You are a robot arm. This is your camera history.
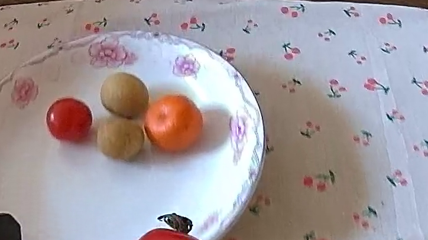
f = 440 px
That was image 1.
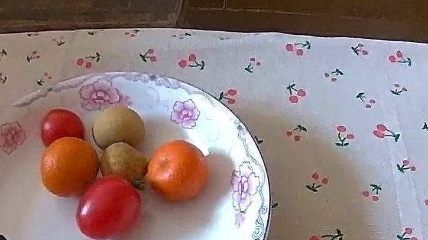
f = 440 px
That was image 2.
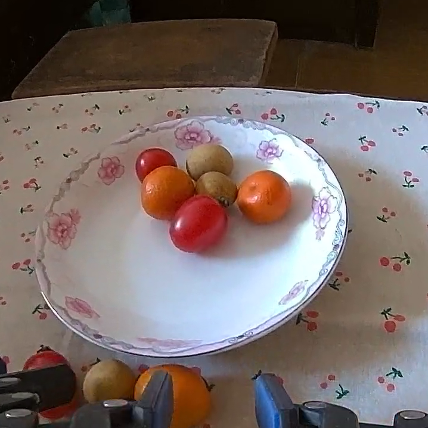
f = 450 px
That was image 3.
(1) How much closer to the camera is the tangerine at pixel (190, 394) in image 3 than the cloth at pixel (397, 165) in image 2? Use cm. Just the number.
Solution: 4.6
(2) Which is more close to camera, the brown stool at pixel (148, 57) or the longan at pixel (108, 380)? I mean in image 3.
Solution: longan
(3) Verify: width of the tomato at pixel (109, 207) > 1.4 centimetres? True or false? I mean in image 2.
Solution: true
